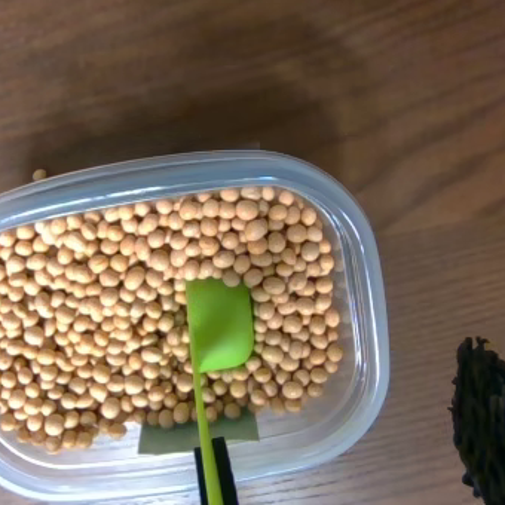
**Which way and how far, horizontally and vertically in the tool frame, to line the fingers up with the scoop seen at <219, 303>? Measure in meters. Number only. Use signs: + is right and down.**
[0.008, 0.026]

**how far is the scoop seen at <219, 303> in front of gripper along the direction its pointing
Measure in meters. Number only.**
0.081

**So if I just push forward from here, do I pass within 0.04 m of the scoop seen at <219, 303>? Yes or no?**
Yes

